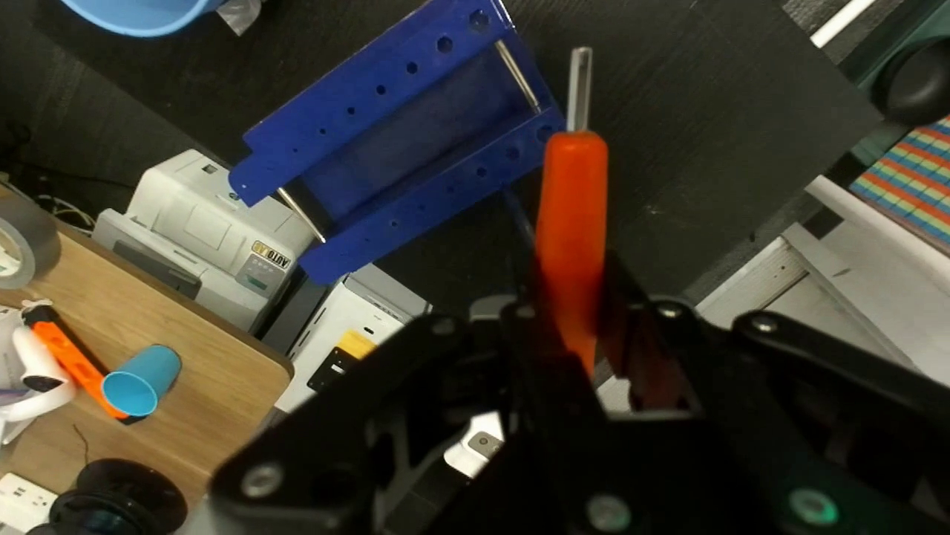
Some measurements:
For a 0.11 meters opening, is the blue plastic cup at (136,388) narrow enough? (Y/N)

Y.

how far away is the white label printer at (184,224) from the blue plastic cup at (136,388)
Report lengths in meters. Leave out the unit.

0.652

